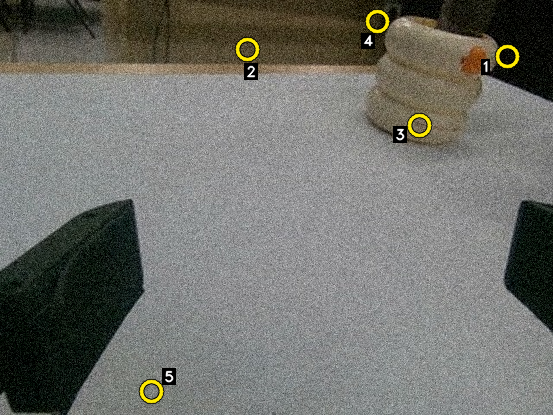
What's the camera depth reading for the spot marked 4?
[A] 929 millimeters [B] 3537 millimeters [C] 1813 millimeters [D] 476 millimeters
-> [C]
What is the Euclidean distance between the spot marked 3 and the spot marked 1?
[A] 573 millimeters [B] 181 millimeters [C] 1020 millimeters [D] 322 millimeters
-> [A]
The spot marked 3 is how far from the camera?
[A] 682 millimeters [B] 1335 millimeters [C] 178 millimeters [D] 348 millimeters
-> [D]
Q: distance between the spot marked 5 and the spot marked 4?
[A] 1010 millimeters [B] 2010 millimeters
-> [B]
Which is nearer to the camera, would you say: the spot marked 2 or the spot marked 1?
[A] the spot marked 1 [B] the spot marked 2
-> [A]
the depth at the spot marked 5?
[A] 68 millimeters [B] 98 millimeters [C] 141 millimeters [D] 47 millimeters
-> [C]
